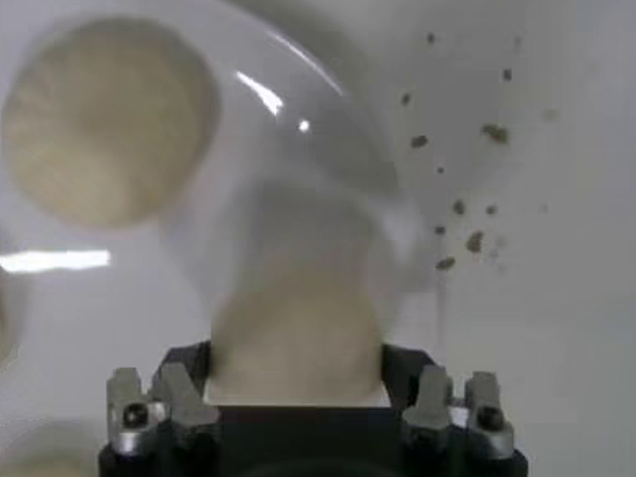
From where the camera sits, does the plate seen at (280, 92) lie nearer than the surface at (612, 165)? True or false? True
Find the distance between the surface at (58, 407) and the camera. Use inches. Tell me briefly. 10.5 inches, roughly.
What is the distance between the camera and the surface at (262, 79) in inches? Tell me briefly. Depth: 9.8 inches.
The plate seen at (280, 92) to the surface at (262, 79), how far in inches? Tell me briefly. About 0.4 inches apart.
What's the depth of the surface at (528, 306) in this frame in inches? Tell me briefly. Somewhere near 12.7 inches.
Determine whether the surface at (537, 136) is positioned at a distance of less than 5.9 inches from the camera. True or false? False
